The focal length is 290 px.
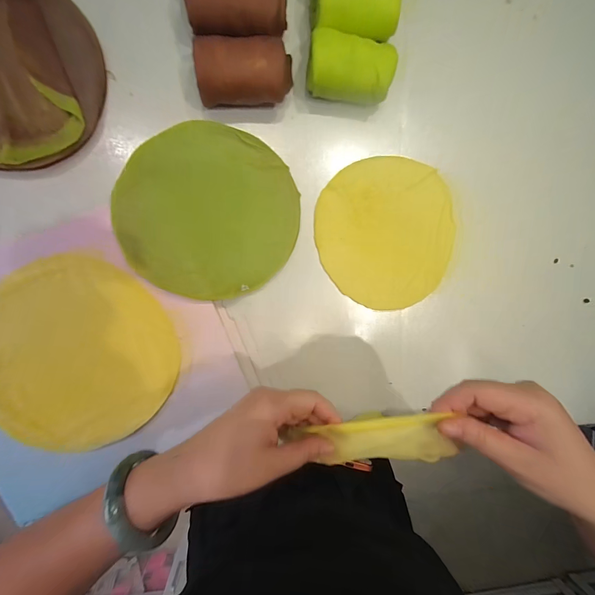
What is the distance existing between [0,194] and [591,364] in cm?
84.2

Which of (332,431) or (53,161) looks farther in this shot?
(53,161)

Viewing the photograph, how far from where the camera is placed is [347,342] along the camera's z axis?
15.61 inches

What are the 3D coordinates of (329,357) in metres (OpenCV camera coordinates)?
(0.043, 0.083, 0.391)

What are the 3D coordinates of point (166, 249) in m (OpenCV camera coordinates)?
(-0.152, -0.056, 0.330)

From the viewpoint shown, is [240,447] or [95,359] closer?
[240,447]

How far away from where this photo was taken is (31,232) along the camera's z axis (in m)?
0.331

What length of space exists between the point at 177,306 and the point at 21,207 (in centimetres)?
21.0

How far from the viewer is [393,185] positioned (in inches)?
15.31

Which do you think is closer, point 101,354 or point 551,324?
point 101,354

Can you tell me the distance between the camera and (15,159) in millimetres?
316

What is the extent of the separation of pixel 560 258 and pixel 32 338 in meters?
0.697

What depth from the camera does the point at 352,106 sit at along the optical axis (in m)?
0.374

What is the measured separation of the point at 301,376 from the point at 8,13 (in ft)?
1.726

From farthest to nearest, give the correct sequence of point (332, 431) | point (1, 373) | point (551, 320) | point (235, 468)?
point (551, 320)
point (1, 373)
point (332, 431)
point (235, 468)

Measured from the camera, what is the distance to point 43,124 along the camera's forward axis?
325 millimetres

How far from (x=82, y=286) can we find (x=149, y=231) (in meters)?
0.093

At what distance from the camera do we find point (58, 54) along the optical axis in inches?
12.55

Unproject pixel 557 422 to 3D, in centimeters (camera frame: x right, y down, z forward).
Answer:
(17.7, 8.5, 19.5)

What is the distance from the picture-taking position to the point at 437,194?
0.393 metres

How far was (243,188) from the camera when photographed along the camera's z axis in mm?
357

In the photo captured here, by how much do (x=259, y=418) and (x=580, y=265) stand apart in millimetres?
520

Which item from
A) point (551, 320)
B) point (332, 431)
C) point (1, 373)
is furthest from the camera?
point (551, 320)
